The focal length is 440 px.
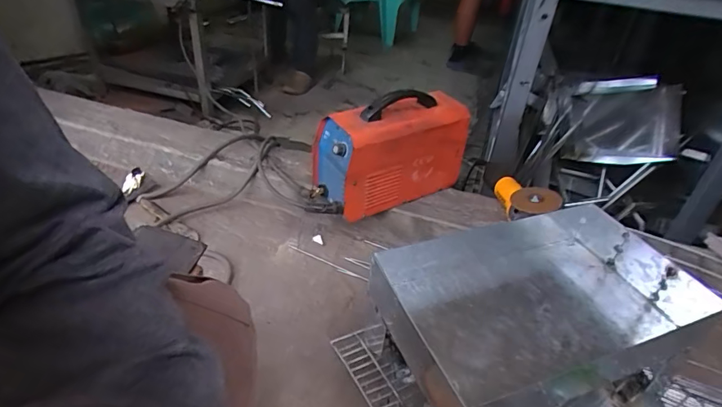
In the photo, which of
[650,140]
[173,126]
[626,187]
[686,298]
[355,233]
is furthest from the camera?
[650,140]

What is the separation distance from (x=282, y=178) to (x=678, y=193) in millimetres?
1231

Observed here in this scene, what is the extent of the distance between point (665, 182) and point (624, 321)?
39.46 inches

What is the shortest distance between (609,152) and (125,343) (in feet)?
5.751

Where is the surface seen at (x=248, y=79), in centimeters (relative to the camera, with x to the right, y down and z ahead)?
(-58.4, -64.3, 228.8)

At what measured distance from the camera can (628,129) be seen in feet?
5.702

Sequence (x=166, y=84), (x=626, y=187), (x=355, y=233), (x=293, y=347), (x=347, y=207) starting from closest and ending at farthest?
(x=293, y=347)
(x=347, y=207)
(x=355, y=233)
(x=626, y=187)
(x=166, y=84)

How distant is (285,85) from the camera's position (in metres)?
2.451

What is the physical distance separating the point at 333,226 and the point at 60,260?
0.868 meters

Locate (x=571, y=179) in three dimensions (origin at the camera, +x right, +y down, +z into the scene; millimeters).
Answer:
(757, -86, 1586)

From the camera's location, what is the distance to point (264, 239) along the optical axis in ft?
3.480

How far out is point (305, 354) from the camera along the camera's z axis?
809mm

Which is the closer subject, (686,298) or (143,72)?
(686,298)

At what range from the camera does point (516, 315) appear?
1.873 ft

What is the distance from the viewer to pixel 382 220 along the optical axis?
40.96 inches

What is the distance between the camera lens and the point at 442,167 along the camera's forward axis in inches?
40.58

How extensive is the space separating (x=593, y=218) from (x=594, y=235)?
0.118 ft

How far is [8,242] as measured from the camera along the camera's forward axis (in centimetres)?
21.2

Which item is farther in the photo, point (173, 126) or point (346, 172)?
point (173, 126)

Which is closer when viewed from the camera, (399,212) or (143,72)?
(399,212)

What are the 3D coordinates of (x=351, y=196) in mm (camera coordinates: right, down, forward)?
(-20, -15, 946)

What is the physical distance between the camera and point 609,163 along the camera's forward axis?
60.77 inches

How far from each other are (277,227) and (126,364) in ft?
2.935
